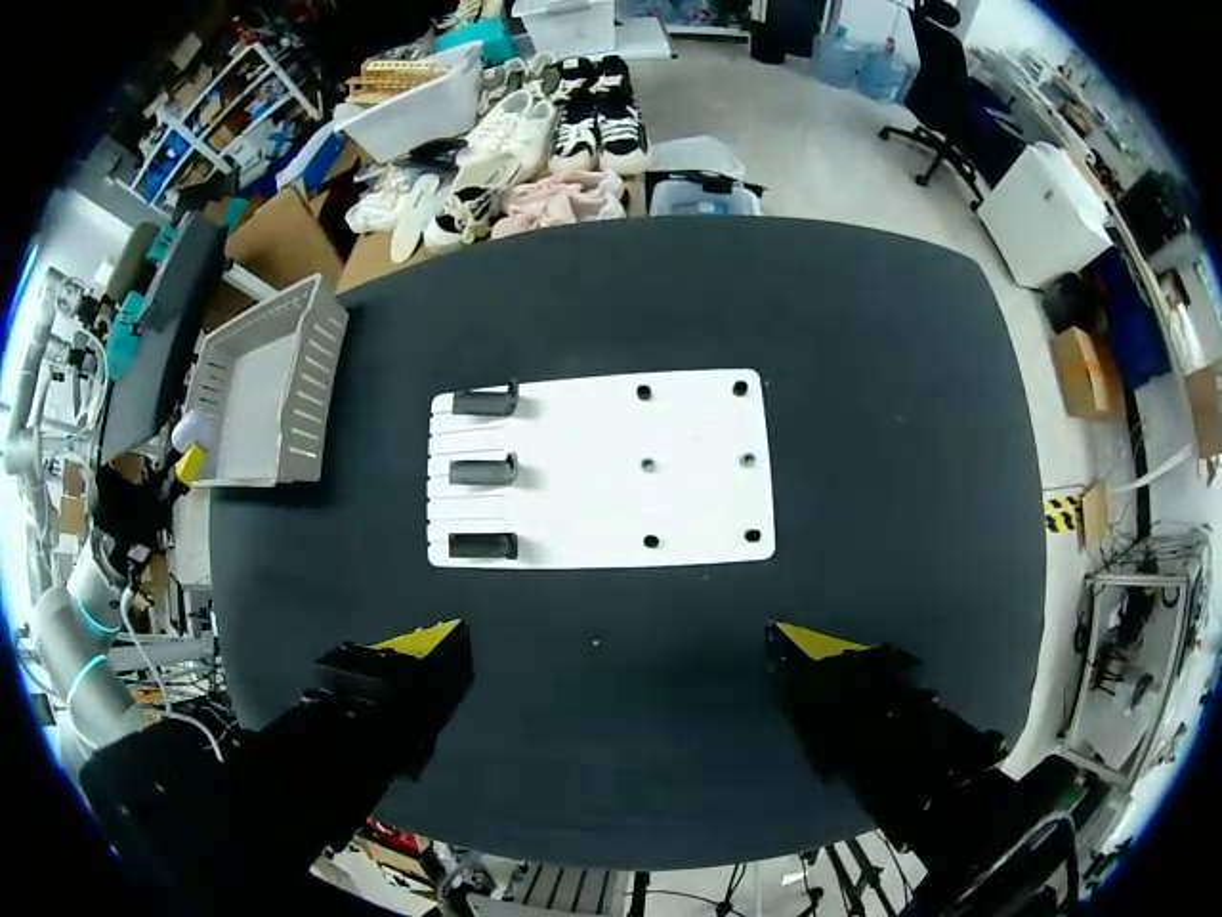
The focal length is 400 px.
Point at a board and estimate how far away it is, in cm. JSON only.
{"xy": [629, 480], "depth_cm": 32.3}
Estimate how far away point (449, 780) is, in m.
0.313
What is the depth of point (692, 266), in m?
0.351
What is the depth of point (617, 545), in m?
0.318
